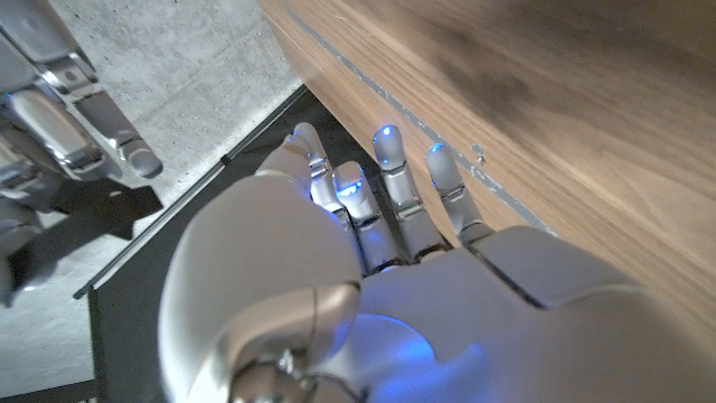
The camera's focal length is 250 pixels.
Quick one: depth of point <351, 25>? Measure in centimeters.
Roughly 28.6 cm from the viewpoint.
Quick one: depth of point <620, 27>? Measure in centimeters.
Roughly 10.3 cm from the viewpoint.
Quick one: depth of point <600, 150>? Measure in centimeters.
Roughly 14.0 cm from the viewpoint.
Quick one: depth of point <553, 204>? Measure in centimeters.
Roughly 19.5 cm from the viewpoint.
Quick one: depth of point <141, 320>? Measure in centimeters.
Roughly 65.8 cm from the viewpoint.
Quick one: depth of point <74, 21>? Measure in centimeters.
Roughly 44.9 cm from the viewpoint.
